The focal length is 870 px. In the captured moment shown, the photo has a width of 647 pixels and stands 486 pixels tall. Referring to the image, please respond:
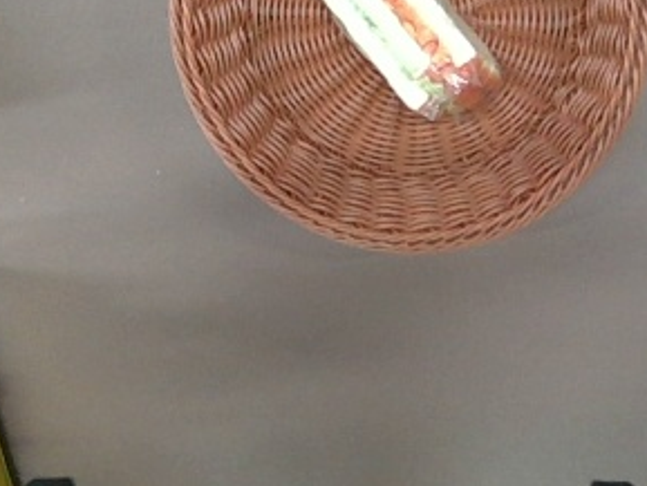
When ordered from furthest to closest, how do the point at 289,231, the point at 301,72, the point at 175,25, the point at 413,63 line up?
1. the point at 289,231
2. the point at 301,72
3. the point at 175,25
4. the point at 413,63

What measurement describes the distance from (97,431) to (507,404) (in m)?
0.323

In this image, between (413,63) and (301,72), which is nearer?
(413,63)

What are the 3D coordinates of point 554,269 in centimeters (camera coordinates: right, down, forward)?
(16.7, 1.9, 61.5)

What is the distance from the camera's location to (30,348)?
0.693 metres

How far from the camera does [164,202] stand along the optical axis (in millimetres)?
639

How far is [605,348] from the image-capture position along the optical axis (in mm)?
630

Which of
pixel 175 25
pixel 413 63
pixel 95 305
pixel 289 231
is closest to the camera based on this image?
pixel 413 63

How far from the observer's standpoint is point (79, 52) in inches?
24.01

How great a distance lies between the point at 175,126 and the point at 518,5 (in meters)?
0.249

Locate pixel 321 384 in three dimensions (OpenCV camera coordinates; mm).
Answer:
(0, 107, 670)

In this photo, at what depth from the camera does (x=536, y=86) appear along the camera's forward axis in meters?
0.561

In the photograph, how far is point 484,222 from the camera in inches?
21.93

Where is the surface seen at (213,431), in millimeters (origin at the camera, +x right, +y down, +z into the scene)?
(-84, 147, 697)

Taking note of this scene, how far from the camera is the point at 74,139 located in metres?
0.632

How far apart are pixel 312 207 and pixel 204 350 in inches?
6.61

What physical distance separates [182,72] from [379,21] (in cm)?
13.9

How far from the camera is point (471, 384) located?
25.73 inches

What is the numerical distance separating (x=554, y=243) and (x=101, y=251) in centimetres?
33.1

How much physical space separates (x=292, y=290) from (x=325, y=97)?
0.148 metres

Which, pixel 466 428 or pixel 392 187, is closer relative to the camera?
pixel 392 187

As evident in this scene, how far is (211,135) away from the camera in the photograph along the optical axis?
22.10 inches
